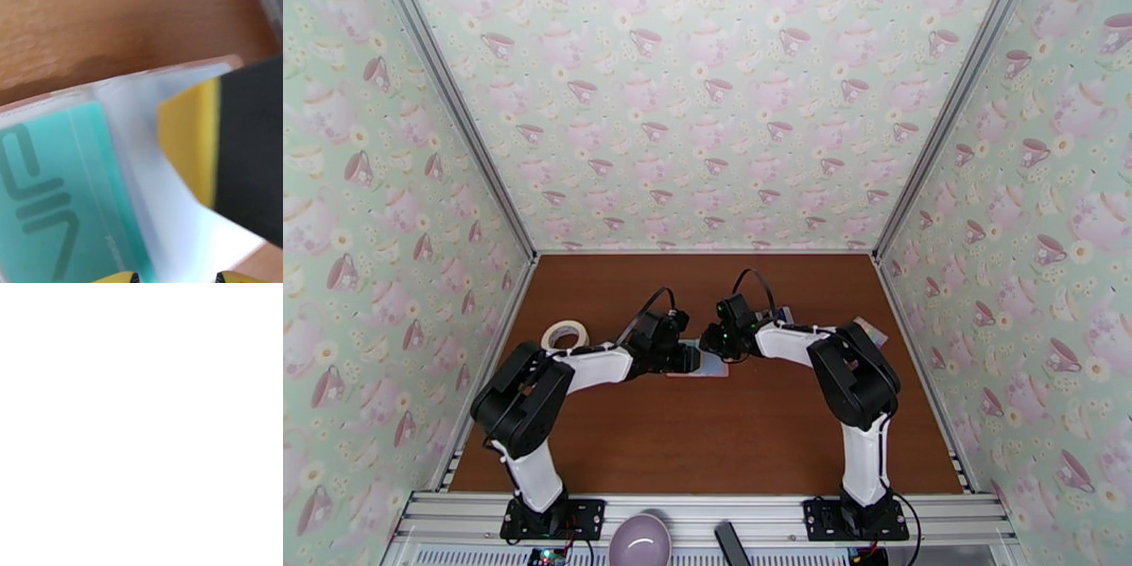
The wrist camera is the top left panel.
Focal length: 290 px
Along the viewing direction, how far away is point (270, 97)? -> 5.8 cm.
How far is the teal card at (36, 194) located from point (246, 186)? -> 6.8 cm.
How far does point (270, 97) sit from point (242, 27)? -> 11.0 cm.
